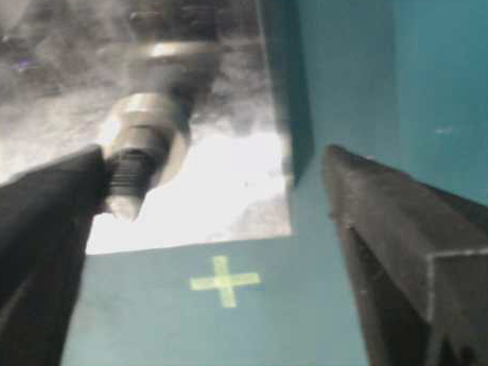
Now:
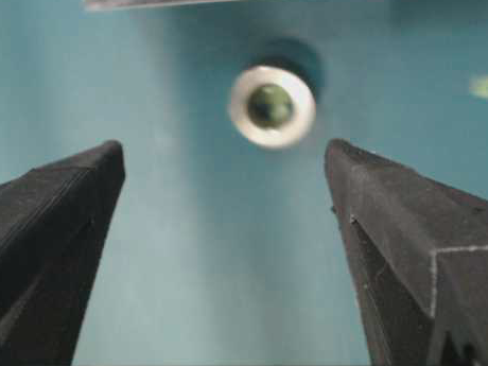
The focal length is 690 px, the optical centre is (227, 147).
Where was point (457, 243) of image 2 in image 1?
on the gripper
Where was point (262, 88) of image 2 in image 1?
hidden
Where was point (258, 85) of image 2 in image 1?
hidden
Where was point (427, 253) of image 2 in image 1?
on the gripper
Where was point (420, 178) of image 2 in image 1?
on the gripper
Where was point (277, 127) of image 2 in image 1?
hidden
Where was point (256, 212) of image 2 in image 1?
out of view
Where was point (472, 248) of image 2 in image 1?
on the gripper
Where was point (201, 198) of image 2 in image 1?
hidden
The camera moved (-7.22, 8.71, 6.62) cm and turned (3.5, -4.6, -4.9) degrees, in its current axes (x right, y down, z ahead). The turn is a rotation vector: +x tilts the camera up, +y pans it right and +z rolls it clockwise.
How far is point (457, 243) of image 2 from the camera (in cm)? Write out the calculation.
Same point in image 1: it moves with the camera, so can't triangulate
Estimated depth ≈ 9.4 cm
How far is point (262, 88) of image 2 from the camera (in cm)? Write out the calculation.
Same point in image 1: hidden, so can't triangulate
Estimated depth ≈ 20.9 cm
